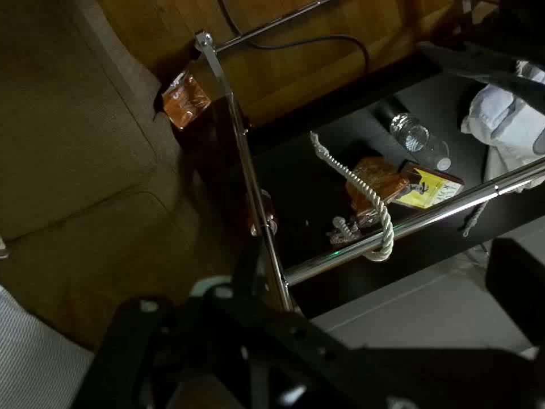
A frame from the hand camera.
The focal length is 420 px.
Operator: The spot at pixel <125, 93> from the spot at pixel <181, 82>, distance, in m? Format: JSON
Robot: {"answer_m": 0.375}
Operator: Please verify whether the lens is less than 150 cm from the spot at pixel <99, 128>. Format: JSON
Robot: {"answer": true}
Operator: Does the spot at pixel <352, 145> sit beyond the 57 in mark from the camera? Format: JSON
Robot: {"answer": false}
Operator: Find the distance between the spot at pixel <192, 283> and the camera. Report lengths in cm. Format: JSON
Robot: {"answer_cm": 103.1}
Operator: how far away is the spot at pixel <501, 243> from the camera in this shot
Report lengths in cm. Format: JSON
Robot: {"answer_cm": 14.6}
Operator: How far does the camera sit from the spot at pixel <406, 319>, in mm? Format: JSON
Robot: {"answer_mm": 1437}
